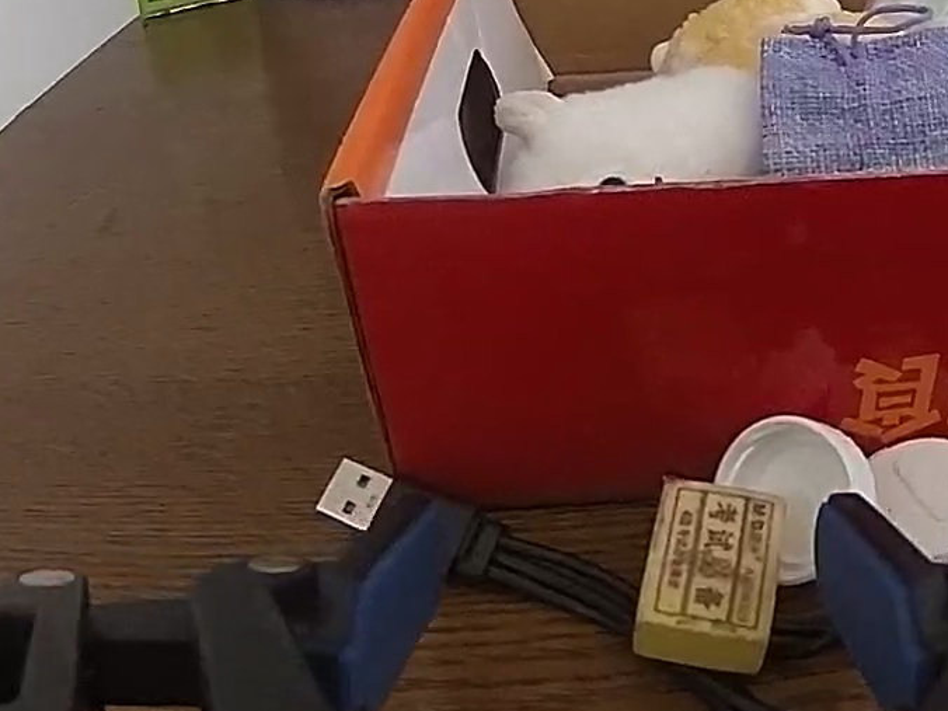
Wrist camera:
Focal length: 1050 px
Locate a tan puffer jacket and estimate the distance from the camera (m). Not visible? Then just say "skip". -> skip
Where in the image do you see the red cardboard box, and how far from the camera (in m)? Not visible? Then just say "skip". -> (922, 288), 0.18m
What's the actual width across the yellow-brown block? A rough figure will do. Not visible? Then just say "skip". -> 0.02m.
